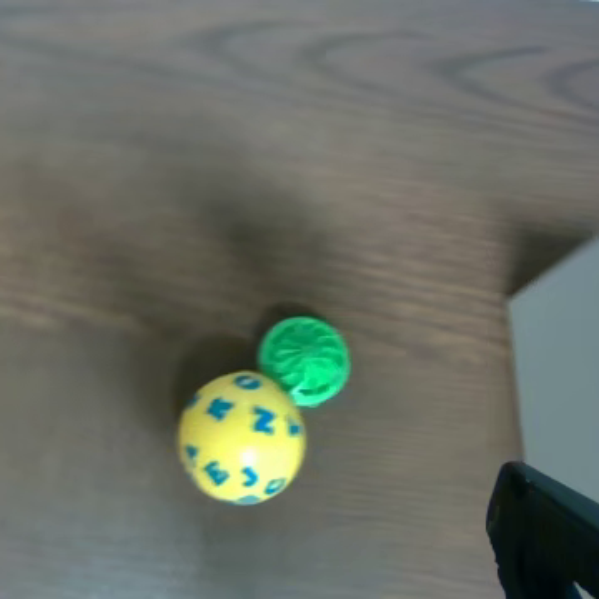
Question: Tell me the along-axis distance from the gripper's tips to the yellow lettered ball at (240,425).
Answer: 5.3 inches.

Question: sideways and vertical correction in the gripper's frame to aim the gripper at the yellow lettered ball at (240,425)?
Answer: Right by 0.3 inches, then down by 3.7 inches.

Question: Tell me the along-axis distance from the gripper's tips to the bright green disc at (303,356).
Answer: 7.5 inches.

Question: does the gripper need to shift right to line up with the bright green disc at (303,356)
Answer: Yes.

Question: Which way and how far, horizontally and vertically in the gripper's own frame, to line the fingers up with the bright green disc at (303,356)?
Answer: Right by 1.8 inches, then down by 3.6 inches.

